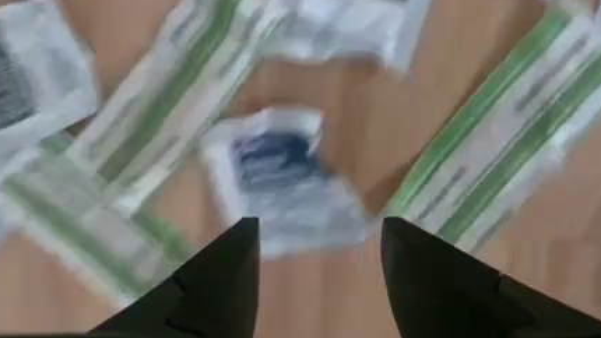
the point at [0, 45] depth estimate:
154 millimeters.
the point at [70, 133] vs the point at [508, 289] closest:
The point at [508, 289].
the point at [569, 28] camera range:
137 millimeters.
the point at [189, 158] distance from lens:
156 millimeters.
